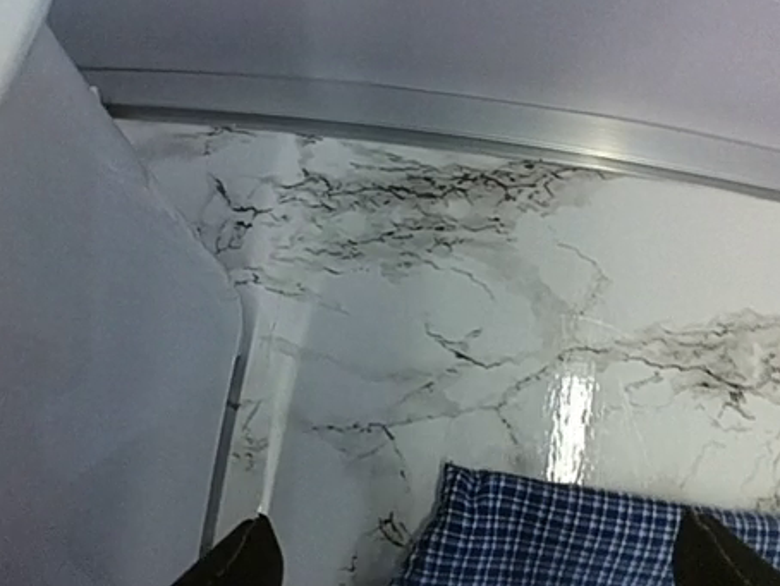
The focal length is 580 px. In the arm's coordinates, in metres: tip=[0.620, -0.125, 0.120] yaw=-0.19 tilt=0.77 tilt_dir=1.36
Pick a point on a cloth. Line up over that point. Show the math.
Cloth: at (523, 562)
Going straight down, the gripper lands at: (471, 505)
Error right in the picture ≈ 0.016 m
Error up in the picture ≈ -0.020 m
Picture right, in the arm's axes = (cos(yaw), sin(yaw)) = (cos(-0.19), sin(-0.19)) = (0.982, -0.189)
Picture up, in the arm's axes = (-sin(yaw), cos(yaw)) = (0.189, 0.982)
Move = error right × picture right + error up × picture up = 0.016 × (0.982, -0.189) + (-0.020) × (0.189, 0.982) = (0.012, -0.023) m
Goal = tip + move = (0.620, -0.125) + (0.012, -0.023) = (0.632, -0.148) m
Distance to move = √(0.012² + (-0.023)²) = 0.026 m
Lined up before the move (within 0.02 m)? 0.026 ≥ 0.02, so no
